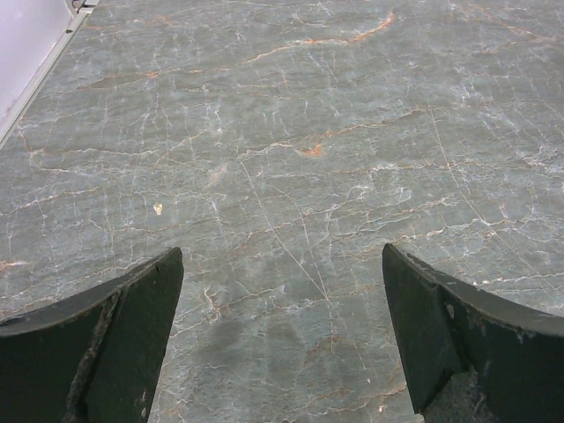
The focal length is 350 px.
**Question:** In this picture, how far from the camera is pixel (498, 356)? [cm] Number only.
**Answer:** 6.9

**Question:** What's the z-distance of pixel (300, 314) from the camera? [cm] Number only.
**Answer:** 21.0

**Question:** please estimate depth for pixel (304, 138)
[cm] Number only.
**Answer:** 28.5

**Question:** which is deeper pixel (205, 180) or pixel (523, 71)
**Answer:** pixel (523, 71)

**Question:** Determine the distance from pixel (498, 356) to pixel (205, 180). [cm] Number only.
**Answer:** 22.8

